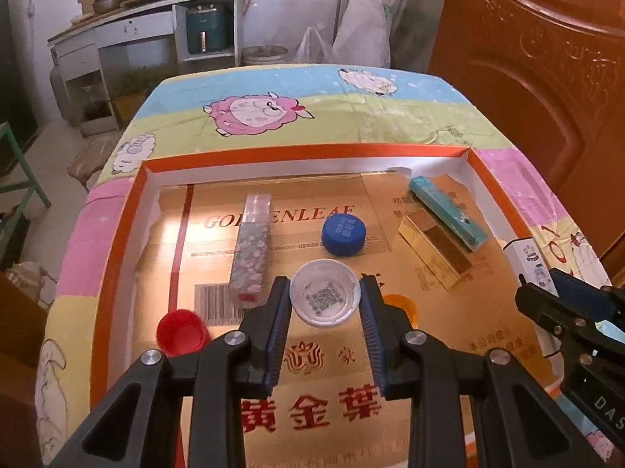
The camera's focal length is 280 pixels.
If the centre marker had to be moved to sit on the gold box seen at [432, 243], should the marker go right or left?
1: right
2: left
Answer:
1
Scanning the photo from its right edge to its left, does the centre come after or before the gold box seen at [432, 243]?
1: before
2: after
Answer:
2
